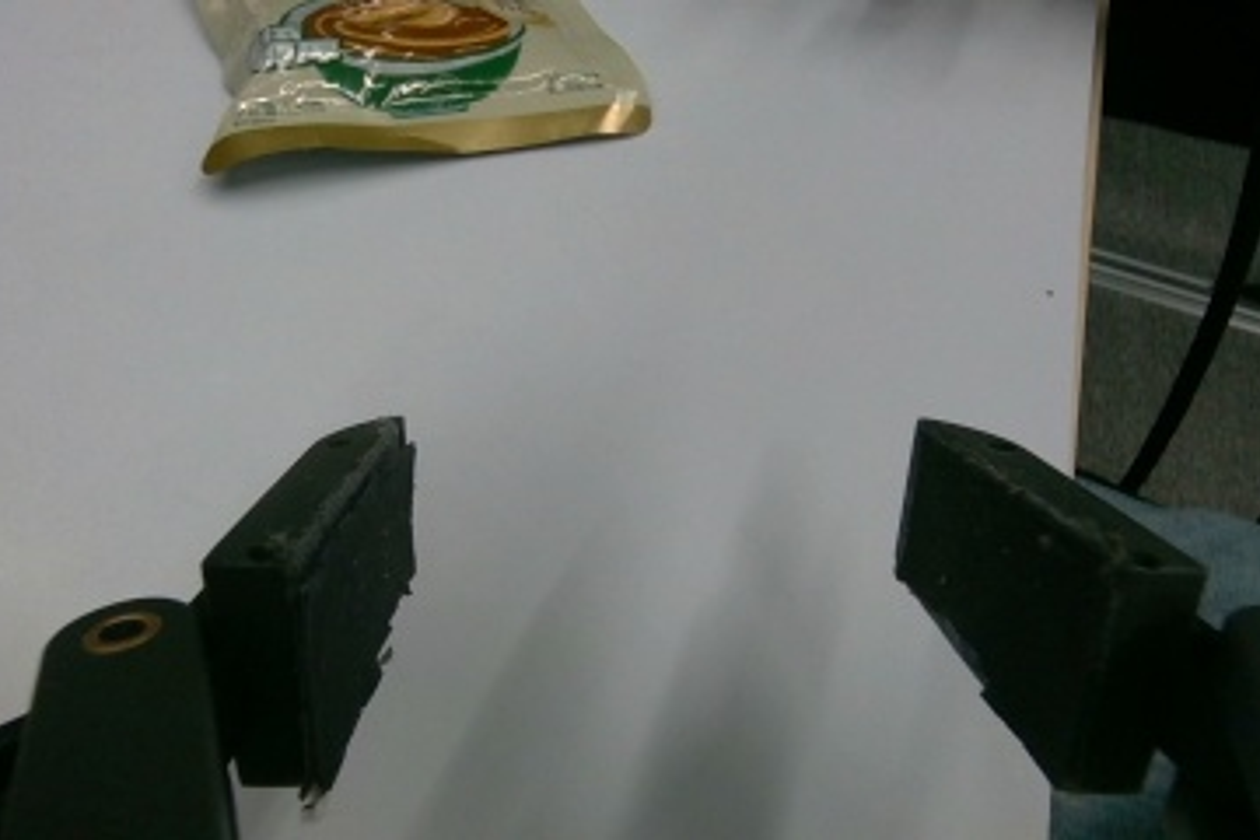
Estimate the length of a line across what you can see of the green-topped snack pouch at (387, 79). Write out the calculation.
Physical size ≈ 12.3 cm
Endpoints: (229, 86), (634, 69)
Size in pixels = √((634 − 229)² + (86 − 69)²) = 405 px
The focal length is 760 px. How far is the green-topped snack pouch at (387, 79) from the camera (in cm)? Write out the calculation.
Depth = focal length × physical size / size in pixels = 760 × 12.3 / 405 = 23.1 cm
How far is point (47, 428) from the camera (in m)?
0.159
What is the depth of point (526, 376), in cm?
17.4
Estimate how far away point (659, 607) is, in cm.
14.2
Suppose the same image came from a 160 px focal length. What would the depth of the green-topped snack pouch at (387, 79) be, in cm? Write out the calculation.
Depth = focal length × physical size / size in pixels = 160 × 12.3 / 405 = 4.9 cm
